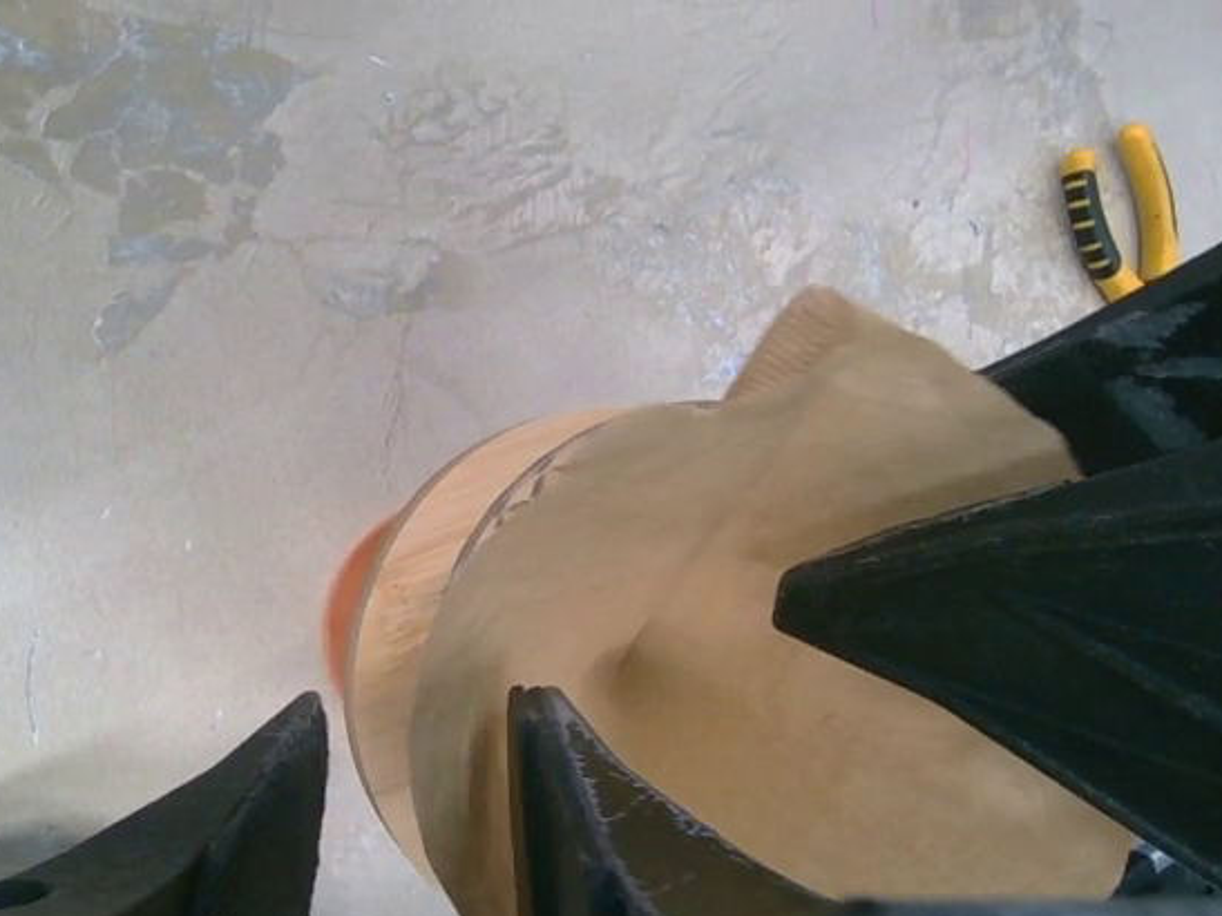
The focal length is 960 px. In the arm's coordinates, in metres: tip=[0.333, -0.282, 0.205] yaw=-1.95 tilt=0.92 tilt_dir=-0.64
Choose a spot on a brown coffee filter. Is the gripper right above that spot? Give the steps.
Brown coffee filter: pixel (611, 593)
Going straight down, the gripper lands at: (432, 702)
Error right in the picture ≈ 0.026 m
Error up in the picture ≈ 0.017 m
Picture right, in the arm's axes = (cos(yaw), sin(yaw)) = (cos(-1.95), sin(-1.95)) = (-0.370, -0.929)
Picture up, in the arm's axes = (-sin(yaw), cos(yaw)) = (0.929, -0.370)
Move = error right × picture right + error up × picture up = 0.026 × (-0.370, -0.929) + 0.017 × (0.929, -0.370) = (0.006, -0.030) m
Target = tip + move = (0.333, -0.282) + (0.006, -0.030) = (0.339, -0.312) m
Length of the move = √(0.006² + (-0.030)²) = 0.031 m
Lined up (within 0.02 m)? 0.031 ≥ 0.02, so no
